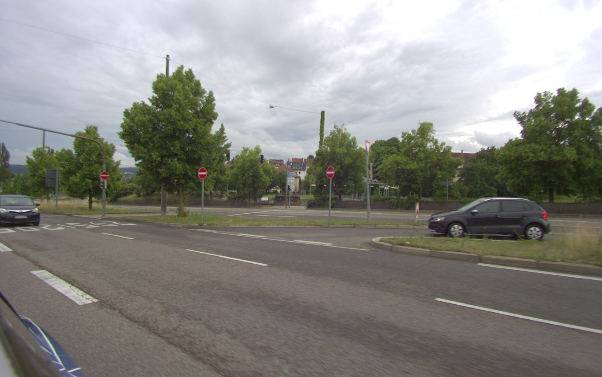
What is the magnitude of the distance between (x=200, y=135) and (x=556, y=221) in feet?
57.6

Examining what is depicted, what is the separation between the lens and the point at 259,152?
1828 inches

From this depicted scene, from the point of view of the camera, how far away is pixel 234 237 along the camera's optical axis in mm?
11771

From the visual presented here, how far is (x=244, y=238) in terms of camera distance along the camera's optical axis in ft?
38.0

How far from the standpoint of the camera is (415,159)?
3129 centimetres

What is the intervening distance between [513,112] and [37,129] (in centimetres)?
3695

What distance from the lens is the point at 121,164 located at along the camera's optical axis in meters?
33.6

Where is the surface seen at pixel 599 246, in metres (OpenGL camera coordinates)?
(7.16, -1.34, -7.38)

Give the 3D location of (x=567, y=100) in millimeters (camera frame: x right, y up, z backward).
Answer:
(20491, 6385, -23602)

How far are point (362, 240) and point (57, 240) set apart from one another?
418 inches

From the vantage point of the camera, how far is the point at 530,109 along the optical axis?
84.3 ft

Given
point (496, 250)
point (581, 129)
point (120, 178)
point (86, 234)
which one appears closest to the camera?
point (496, 250)

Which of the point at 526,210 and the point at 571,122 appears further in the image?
the point at 571,122

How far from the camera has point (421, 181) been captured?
99.2 ft

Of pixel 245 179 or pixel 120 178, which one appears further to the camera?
pixel 245 179

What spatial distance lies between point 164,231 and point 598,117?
31035 millimetres

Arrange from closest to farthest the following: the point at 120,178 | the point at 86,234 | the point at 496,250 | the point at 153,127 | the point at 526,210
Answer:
the point at 496,250
the point at 526,210
the point at 86,234
the point at 153,127
the point at 120,178

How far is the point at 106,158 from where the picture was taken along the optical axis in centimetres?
3117

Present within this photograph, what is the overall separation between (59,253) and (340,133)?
3134 cm

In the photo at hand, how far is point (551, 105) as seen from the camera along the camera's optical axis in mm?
24139

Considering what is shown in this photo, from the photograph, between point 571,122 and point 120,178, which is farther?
point 120,178

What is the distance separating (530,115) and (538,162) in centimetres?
466

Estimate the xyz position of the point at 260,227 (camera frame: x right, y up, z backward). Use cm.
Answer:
(-180, -193, -1561)
